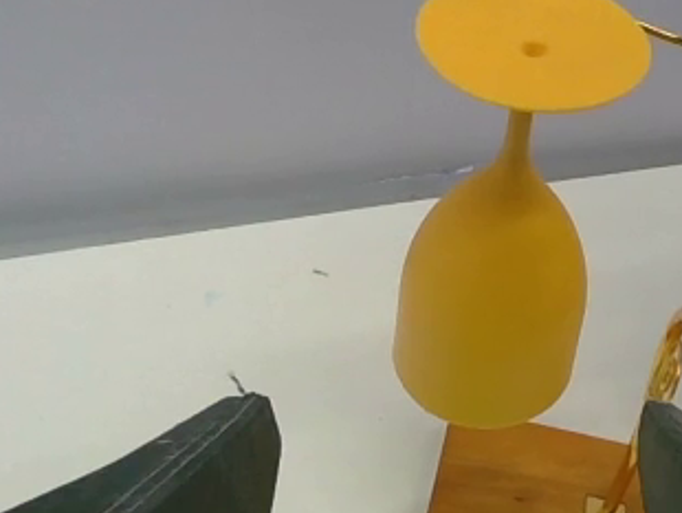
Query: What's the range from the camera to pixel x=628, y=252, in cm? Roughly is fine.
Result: That's 73 centimetres.
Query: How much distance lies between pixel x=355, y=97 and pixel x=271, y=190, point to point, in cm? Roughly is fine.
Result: Straight line: 11 centimetres.
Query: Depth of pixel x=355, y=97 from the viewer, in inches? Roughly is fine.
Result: 28 inches.
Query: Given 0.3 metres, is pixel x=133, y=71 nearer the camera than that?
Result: Nope
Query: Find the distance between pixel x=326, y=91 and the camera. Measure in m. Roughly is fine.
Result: 0.71 metres, roughly.
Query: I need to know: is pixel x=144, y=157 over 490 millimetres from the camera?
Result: Yep
